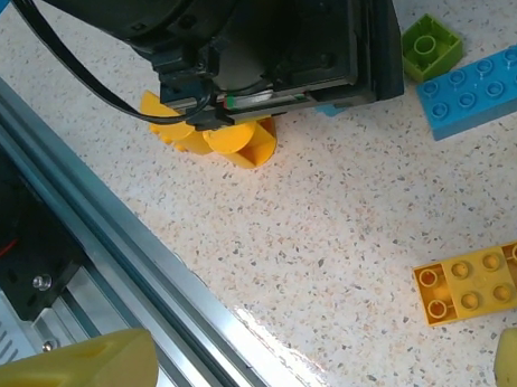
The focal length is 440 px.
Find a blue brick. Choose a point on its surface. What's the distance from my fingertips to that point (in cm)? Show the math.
Where the fingertips would meet: at (324, 350), depth ≈ 9.3 cm
Blue brick: at (499, 85), depth ≈ 24.4 cm
Ahead = object depth - fingertip depth = 24.4 - 9.3 = 15.1 cm
Right of the fingertips ≈ 10.0 cm
Down from the fingertips ≈ -9.2 cm
Total distance = √(ahead² + right² + down²) = √(15.1² + 10.0² + (-9.2)²) = 20.3 cm
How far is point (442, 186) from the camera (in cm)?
26.3
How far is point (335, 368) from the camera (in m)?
0.254
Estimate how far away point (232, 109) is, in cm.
20.6
